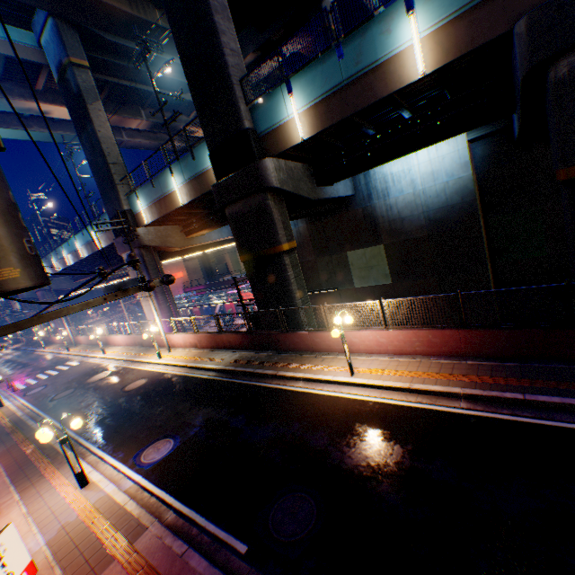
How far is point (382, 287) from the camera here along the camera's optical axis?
22.2 metres

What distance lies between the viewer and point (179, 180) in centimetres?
1862

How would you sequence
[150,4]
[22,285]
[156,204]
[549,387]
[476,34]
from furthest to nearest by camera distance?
[150,4] → [156,204] → [476,34] → [549,387] → [22,285]

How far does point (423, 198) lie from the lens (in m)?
18.7

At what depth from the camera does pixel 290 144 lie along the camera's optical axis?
13398 mm

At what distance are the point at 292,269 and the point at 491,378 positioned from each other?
9726 mm

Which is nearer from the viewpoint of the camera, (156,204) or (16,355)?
(156,204)

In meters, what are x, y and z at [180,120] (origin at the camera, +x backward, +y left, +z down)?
(-37.94, 14.17, -21.99)

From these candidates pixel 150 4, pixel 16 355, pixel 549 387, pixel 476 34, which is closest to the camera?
pixel 549 387

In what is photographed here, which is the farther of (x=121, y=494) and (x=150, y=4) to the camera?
(x=150, y=4)

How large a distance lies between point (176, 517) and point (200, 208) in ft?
65.8

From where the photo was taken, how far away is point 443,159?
57.4 ft

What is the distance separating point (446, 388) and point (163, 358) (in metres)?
16.9

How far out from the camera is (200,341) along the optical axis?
18.6 metres

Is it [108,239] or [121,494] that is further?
[108,239]

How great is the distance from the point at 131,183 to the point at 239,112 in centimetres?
1243

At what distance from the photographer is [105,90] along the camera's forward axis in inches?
1142

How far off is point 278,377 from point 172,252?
18.5 meters

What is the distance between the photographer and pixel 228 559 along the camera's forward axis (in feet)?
18.2

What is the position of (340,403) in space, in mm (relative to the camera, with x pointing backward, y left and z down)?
(-9344, -1737, 3781)

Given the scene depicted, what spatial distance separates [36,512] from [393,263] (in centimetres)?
2135

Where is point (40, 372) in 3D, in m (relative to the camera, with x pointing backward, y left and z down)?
(-26.53, 22.76, 7.84)

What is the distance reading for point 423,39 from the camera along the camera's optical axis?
9.52 metres
